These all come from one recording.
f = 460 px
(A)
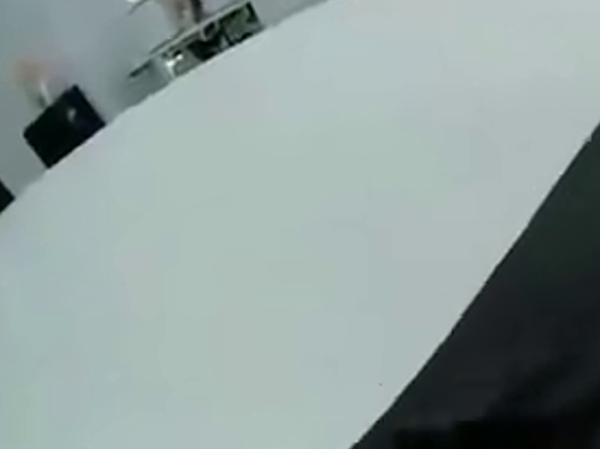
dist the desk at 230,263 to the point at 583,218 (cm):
22.3
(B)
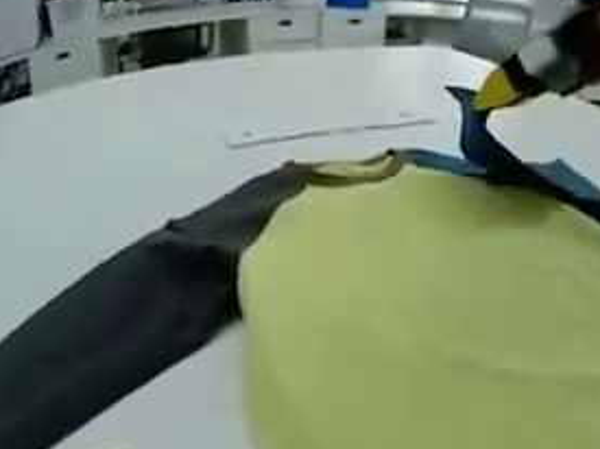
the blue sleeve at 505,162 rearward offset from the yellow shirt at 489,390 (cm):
18.7
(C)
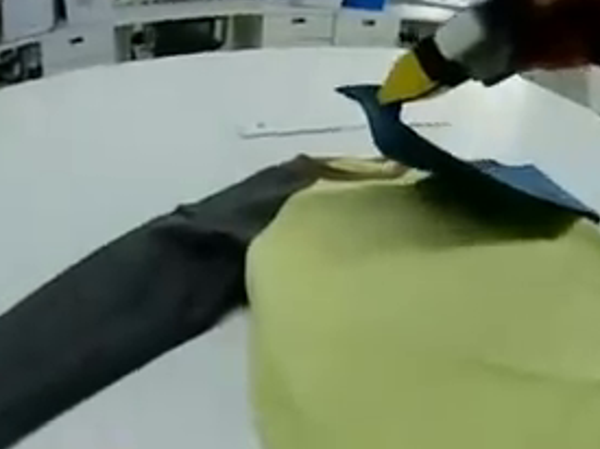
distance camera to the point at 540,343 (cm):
25.8
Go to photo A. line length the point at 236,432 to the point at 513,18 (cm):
46.7
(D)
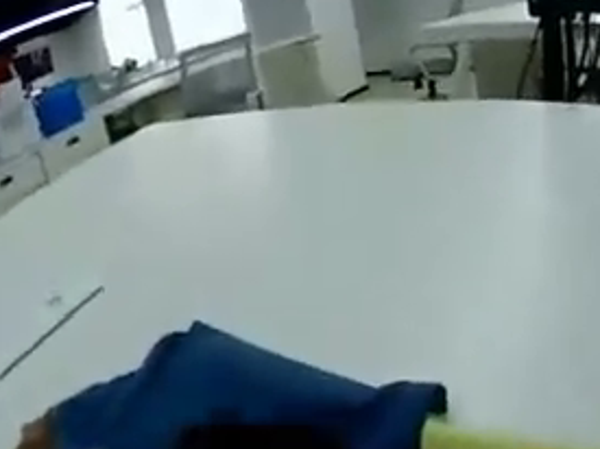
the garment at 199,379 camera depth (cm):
21.4
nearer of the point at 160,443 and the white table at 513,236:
point at 160,443
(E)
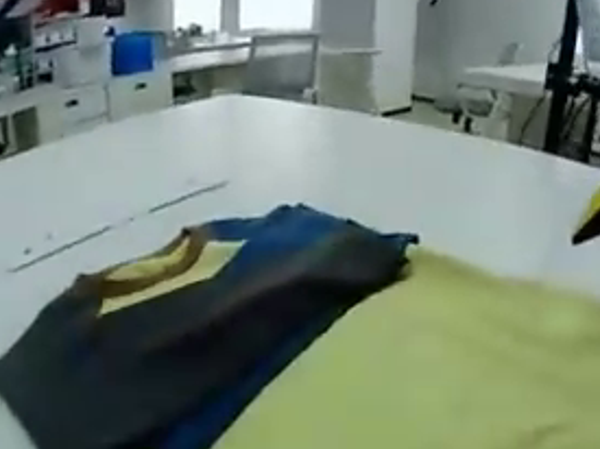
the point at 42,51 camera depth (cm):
504.0
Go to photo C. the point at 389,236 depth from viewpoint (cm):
35.9
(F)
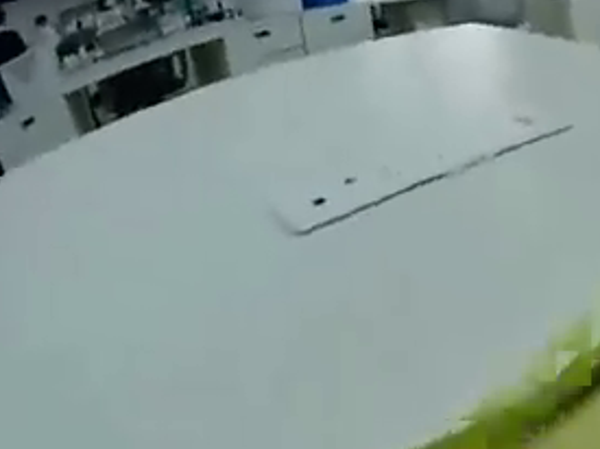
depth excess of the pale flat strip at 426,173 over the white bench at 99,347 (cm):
9.5
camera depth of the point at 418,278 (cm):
24.9
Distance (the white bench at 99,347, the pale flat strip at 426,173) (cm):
27.0
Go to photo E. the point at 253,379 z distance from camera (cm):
26.4
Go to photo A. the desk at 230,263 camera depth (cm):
31.4
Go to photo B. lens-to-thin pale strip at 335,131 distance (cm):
59.9
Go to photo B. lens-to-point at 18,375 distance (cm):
25.3
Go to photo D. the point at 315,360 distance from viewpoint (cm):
21.1
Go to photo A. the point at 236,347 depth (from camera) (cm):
24.7
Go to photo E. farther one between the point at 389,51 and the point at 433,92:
point at 433,92
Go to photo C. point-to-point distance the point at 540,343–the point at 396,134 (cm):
18.5
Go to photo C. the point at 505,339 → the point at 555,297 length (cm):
6.9
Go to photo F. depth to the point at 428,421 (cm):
16.9
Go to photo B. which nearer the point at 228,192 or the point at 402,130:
point at 228,192
